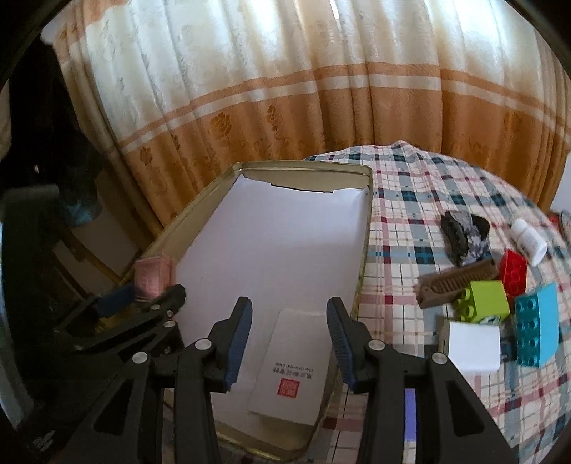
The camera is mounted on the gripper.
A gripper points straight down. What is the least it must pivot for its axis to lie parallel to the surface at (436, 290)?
90 deg
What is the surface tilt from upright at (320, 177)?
11 deg
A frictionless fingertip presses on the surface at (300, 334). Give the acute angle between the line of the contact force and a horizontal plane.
85 deg
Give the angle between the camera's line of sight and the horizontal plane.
40 deg
